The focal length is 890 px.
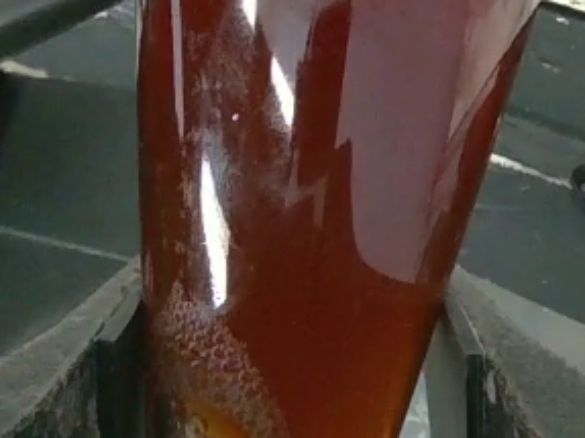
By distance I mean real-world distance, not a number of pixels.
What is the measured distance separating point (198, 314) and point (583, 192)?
22.5cm

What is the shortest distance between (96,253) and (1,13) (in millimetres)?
98

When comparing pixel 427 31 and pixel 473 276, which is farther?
pixel 473 276

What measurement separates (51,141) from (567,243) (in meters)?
0.203

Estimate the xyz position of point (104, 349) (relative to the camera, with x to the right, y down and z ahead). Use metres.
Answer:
(-0.024, 0.016, 0.114)

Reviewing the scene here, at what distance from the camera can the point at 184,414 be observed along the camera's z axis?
12.2cm

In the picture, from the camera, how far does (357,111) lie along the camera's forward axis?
0.341ft

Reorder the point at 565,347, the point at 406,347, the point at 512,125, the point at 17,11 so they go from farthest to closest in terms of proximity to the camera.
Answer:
the point at 565,347 > the point at 512,125 > the point at 406,347 > the point at 17,11

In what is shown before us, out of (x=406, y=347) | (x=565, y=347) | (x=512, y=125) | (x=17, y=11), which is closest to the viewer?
(x=17, y=11)

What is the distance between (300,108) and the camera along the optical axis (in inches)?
4.08

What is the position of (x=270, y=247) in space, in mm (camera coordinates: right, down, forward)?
(-3, 3, 110)

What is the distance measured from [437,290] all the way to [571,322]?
9.23 inches

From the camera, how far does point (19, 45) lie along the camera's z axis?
0.316ft

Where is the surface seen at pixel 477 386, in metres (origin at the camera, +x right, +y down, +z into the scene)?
(0.022, 0.020, 0.106)

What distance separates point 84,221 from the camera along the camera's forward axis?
0.188 meters

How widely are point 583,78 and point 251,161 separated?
214 millimetres

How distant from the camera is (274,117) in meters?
0.104

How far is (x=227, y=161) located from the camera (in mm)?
107

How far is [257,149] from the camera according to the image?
0.347ft

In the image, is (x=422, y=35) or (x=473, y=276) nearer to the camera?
(x=422, y=35)

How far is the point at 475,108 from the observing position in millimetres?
109

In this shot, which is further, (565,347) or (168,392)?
(565,347)
